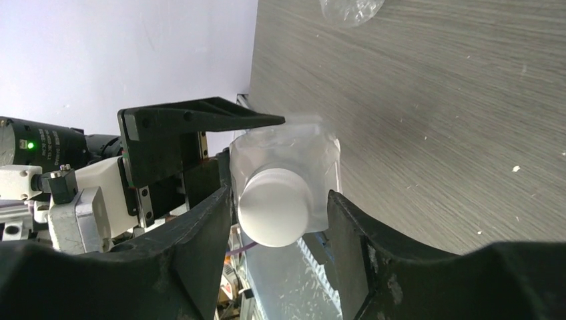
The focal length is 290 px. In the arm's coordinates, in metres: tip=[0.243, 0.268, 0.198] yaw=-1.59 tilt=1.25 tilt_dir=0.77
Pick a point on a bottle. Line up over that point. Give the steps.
Bottle: pixel (286, 155)
Spot straight below the gripper: (491, 169)
Gap right in the image ≈ -0.005 m
Gap up in the image ≈ 0.019 m
Image right, in the arm's axes = (cos(yaw), sin(yaw)) = (cos(-1.59), sin(-1.59)) = (-0.019, -1.000)
Image up, in the arm's axes = (-sin(yaw), cos(yaw)) = (1.000, -0.019)
Move = gap right · image right + gap up · image up = -0.005 · (-0.019, -1.000) + 0.019 · (1.000, -0.019) = (0.019, 0.005) m
Goal = tip + move = (0.243, 0.268) + (0.019, 0.005) = (0.262, 0.273) m
Length of the move = √(0.019² + 0.005²) = 0.01965 m
Already lined up (within 0.02 m)? 0.01965 < 0.02, so yes
